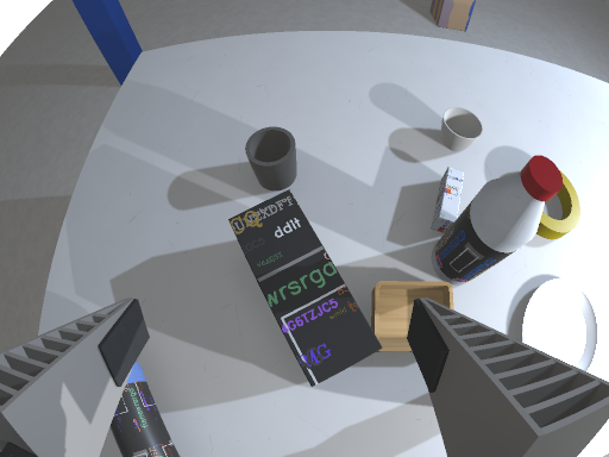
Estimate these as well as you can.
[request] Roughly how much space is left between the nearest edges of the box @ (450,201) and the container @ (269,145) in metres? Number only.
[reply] 0.173
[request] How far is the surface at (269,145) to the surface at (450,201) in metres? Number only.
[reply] 0.223
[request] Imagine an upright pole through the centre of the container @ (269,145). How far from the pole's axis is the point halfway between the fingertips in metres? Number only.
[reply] 0.214
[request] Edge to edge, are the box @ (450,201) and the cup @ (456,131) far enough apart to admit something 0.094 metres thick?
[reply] No.
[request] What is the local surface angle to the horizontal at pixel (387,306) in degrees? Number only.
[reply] 0
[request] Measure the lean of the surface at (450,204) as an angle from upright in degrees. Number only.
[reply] 90
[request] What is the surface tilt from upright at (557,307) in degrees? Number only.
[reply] 90
